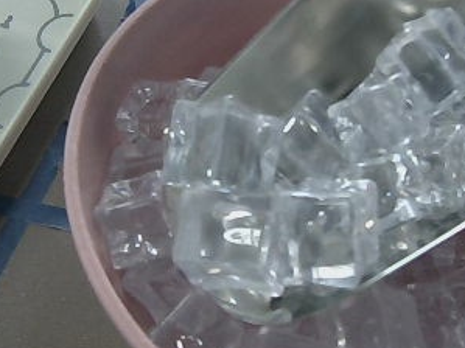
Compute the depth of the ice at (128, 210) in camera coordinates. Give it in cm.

The depth is 20.2 cm.

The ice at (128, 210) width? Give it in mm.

Approximately 17 mm.

